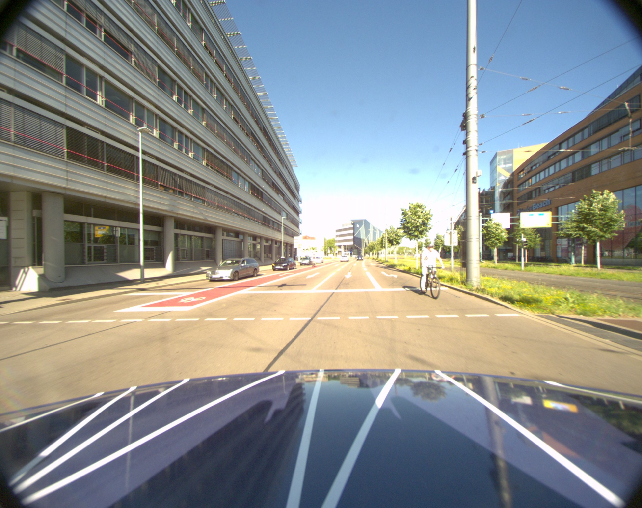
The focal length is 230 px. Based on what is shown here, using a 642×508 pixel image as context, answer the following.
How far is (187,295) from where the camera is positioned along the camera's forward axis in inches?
401

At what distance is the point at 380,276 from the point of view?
17.0 m

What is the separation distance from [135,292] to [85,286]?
8.77 ft

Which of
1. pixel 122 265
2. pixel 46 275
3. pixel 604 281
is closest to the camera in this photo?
pixel 46 275

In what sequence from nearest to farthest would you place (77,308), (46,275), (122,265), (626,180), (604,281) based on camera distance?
(77,308)
(46,275)
(122,265)
(604,281)
(626,180)

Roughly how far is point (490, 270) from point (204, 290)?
25.5 m

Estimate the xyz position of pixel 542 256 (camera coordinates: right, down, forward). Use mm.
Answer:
(45989, 21, 47003)

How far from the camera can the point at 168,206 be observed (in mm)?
14918

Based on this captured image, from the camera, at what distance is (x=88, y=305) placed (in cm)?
838

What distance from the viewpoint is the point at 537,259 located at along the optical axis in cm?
4518

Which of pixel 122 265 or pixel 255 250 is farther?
pixel 255 250

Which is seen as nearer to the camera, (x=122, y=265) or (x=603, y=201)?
(x=122, y=265)

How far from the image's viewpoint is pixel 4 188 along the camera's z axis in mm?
8655

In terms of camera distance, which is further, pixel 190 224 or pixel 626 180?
pixel 626 180

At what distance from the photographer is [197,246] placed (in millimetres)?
19965

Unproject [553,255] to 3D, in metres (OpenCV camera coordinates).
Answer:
(44.34, -0.18, 43.18)

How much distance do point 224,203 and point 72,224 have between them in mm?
11566

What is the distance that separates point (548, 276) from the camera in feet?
56.3

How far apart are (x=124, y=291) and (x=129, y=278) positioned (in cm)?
271

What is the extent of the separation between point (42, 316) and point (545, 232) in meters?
67.2

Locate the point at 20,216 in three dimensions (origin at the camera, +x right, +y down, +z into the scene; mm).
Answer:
(-12799, -1681, 9556)

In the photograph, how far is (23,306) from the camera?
768 cm

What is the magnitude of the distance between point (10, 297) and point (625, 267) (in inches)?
1973
